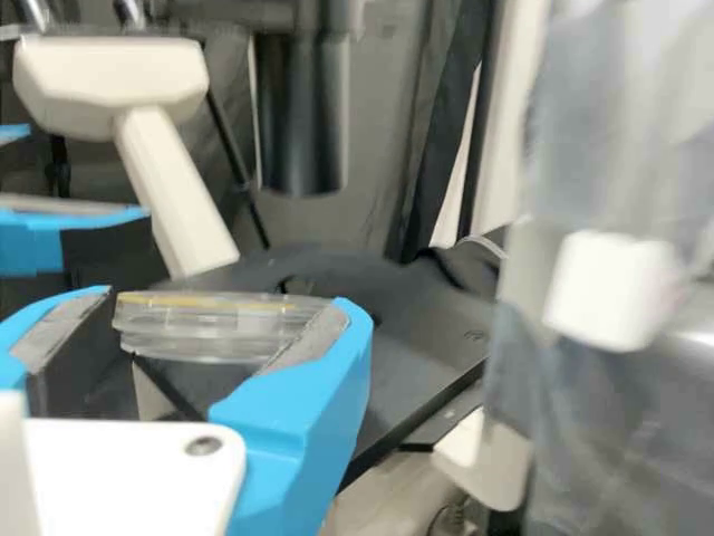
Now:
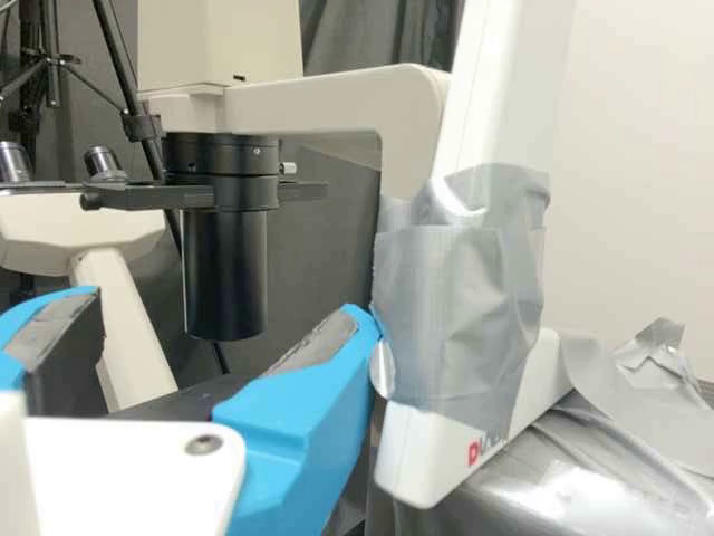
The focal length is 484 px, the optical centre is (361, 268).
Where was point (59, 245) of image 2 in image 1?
[100, 103]
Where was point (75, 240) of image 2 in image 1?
[117, 96]
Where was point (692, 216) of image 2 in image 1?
out of view
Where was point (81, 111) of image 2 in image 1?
out of view
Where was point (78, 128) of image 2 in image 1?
out of view
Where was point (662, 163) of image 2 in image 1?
out of view
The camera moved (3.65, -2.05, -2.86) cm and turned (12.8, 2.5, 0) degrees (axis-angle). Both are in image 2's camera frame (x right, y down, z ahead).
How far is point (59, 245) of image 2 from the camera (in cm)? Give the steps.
Match in image 1: (100, 103)
Lens distortion: small
With the camera's turn undone = (100, 103) rotated by (-12.8, -2.5, 0) degrees = (86, 214)
Shift in y = 214 - 245 = -31 px
Pixels from centre = 214 - 268 = -54 px
Depth = (focal length * move down - pixels from centre * move ahead) / shift = (484 * (-2.05) - (-54) * (-2.86)) / (-31) = (-992.2 - 154.44) / (-31) = -1146.64 / (-31) = 37.0 cm
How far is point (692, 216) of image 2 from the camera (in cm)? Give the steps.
Match in image 1: out of view, so can't triangulate
Depth: about 80.2 cm
